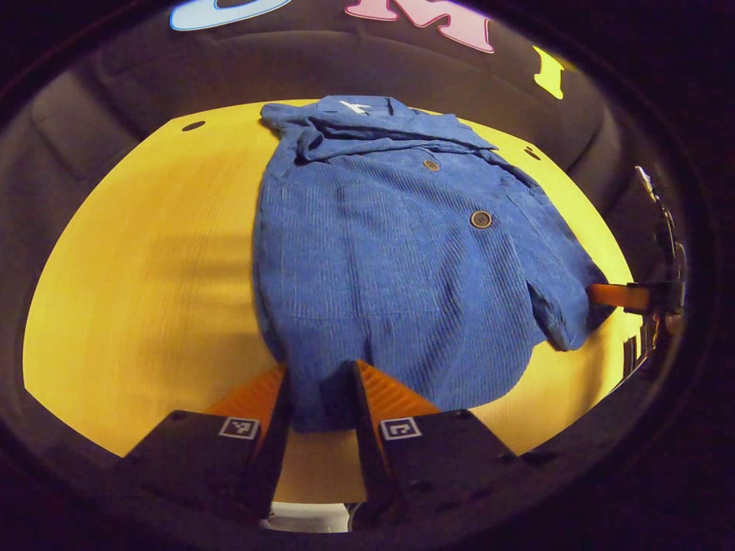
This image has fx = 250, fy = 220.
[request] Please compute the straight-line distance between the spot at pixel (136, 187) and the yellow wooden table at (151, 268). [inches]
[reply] 8.1 in
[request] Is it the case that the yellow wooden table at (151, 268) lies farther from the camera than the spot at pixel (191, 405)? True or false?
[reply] true
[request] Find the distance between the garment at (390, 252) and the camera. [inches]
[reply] 8.0 in
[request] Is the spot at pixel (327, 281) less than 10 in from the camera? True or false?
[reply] true
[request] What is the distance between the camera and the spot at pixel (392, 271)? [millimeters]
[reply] 191 mm
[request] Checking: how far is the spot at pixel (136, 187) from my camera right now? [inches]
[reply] 8.5 in
